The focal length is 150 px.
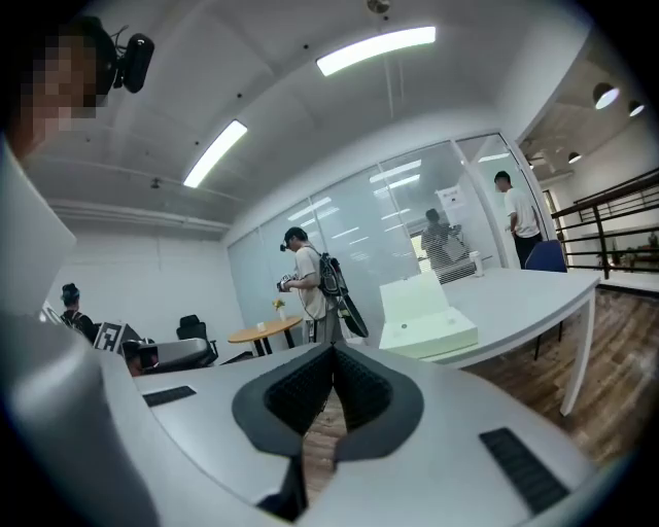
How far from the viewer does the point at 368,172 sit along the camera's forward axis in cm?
185.5

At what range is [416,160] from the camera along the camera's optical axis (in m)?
1.62

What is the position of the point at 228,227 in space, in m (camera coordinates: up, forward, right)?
(0.743, 2.714, -2.074)

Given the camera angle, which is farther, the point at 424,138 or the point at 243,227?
the point at 243,227

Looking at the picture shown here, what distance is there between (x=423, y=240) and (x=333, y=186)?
1383 mm

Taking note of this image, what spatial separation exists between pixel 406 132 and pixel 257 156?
2.33 metres

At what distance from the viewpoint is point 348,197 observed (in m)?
1.97

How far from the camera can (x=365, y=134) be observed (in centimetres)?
183.8

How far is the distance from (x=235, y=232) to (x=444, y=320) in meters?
3.42

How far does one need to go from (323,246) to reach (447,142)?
2.22 meters

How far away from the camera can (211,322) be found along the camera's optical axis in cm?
230.3

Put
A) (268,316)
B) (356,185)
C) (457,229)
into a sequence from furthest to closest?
(268,316) → (356,185) → (457,229)

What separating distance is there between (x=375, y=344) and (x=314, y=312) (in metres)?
1.16

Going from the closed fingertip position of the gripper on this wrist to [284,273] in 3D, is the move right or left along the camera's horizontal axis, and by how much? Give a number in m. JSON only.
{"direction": "left", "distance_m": 0.739}

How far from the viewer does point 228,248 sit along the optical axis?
2.92m

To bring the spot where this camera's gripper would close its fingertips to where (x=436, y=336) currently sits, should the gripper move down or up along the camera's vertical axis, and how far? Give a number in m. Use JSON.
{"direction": "down", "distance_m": 0.167}

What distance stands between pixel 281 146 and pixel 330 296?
252.3 cm

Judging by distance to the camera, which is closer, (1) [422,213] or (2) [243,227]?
(1) [422,213]

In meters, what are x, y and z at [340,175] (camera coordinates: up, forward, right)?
(1.260, 2.003, 0.108)

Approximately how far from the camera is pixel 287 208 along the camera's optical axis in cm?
231.1

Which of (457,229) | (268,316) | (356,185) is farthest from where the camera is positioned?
(268,316)

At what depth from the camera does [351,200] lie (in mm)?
1955

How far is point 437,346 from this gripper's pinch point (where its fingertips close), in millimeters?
476

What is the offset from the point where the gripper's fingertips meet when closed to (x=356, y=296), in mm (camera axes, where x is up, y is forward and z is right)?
(-358, 1877, 321)

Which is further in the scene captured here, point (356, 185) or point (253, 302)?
point (253, 302)

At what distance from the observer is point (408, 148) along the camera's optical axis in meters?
1.63

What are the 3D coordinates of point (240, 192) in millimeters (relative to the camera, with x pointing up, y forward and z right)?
(1440, 2671, -1830)
